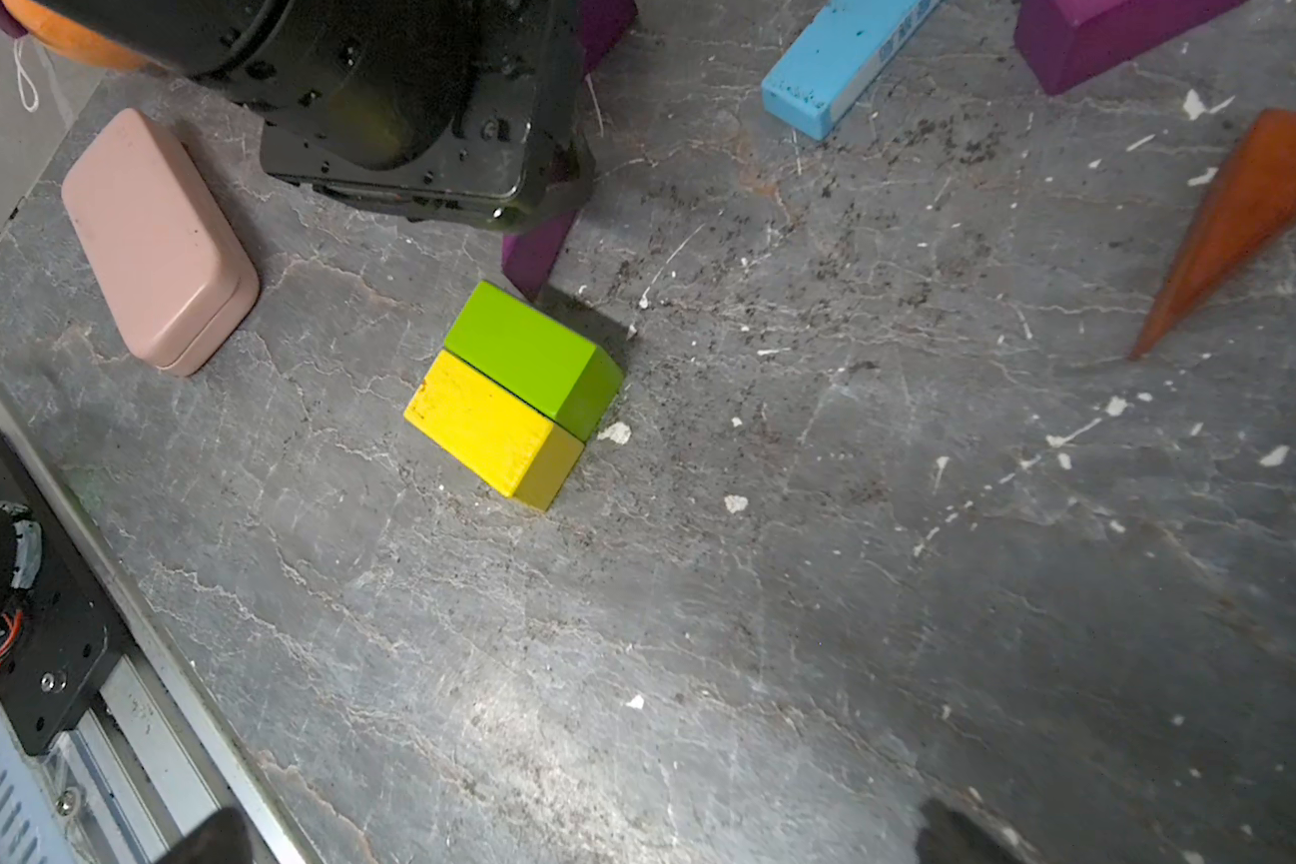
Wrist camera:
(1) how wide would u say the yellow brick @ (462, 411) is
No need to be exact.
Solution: Side to side, the width of the yellow brick @ (462, 411) is about 3 cm.
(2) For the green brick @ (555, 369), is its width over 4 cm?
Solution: No.
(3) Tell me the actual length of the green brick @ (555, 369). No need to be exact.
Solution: The actual length of the green brick @ (555, 369) is close to 7 cm.
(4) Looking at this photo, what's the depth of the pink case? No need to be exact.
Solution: The estimated depth of the pink case from the camera is 34 cm.
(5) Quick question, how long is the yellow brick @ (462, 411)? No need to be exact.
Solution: The length of the yellow brick @ (462, 411) is about 6 cm.
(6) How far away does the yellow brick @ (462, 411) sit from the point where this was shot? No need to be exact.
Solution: The depth at the yellow brick @ (462, 411) is 25 cm.
